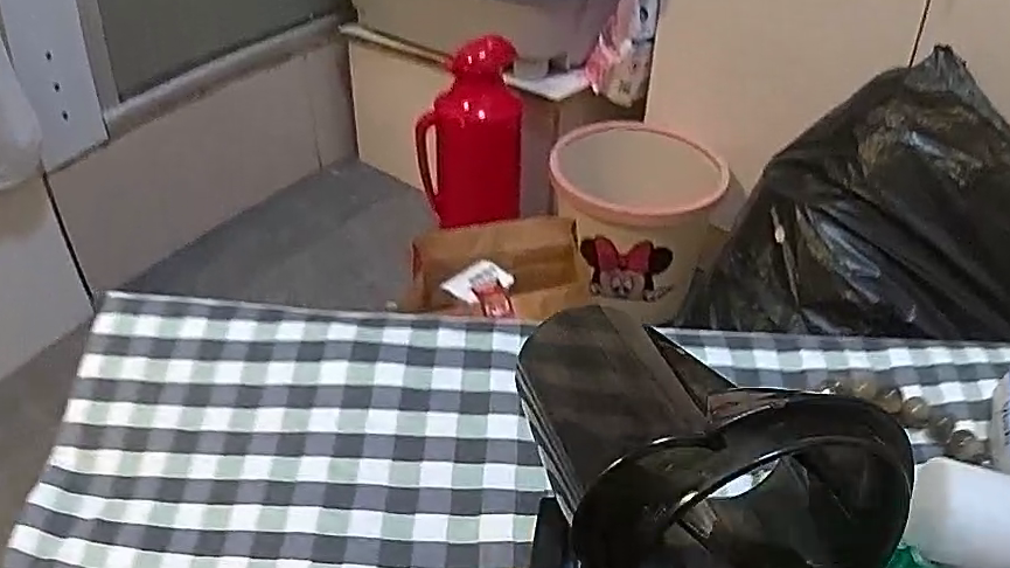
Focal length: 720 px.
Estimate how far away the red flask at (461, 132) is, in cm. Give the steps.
Actual size ≈ 14.7 cm
Endpoints: (412, 132), (522, 132)
Size in pixels = 522 - 412 = 110 px
Distance = focal length · actual size / size in pixels = 720 · 14.7 / 110 = 96.2 cm
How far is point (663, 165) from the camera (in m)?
0.991
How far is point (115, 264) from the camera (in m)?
0.994
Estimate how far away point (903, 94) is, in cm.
69.0
